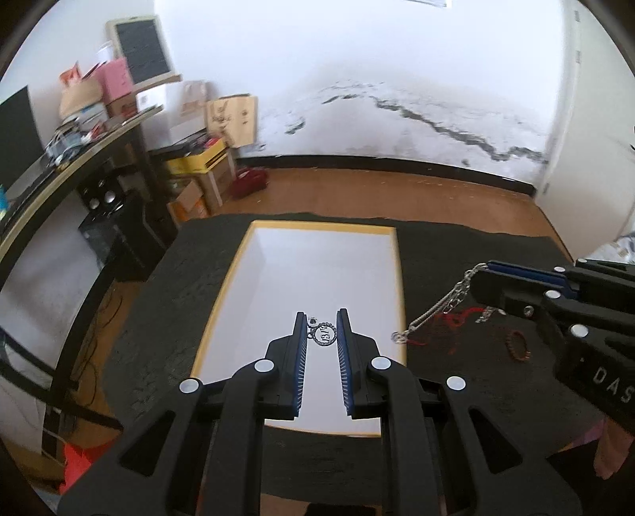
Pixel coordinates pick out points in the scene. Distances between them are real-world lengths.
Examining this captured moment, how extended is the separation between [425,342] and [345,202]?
1.104 meters

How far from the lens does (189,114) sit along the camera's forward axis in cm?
105.2

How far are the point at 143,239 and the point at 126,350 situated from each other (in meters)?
0.749

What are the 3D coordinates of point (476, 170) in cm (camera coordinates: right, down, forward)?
(116.8, -63.9, 144.0)

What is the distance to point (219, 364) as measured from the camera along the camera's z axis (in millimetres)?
300

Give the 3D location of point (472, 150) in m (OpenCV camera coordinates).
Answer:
(1.089, -0.750, 1.343)

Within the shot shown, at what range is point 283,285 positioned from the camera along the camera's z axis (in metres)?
0.442

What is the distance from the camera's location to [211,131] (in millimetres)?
1258

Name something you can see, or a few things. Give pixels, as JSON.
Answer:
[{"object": "red cord", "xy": [453, 324]}, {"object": "small round ring-shaped charm", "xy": [324, 334]}, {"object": "brown beaded ring", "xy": [516, 345]}]

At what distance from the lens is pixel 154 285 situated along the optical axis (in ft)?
1.483

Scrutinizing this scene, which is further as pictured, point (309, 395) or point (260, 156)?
point (260, 156)

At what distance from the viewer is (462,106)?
1141mm

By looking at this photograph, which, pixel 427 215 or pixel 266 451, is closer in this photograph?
pixel 266 451

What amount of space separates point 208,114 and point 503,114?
1989 mm

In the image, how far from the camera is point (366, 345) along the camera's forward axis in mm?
92

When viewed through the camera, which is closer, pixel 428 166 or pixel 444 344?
pixel 444 344

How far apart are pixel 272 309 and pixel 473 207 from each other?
4.818 feet

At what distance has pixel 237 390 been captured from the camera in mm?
66
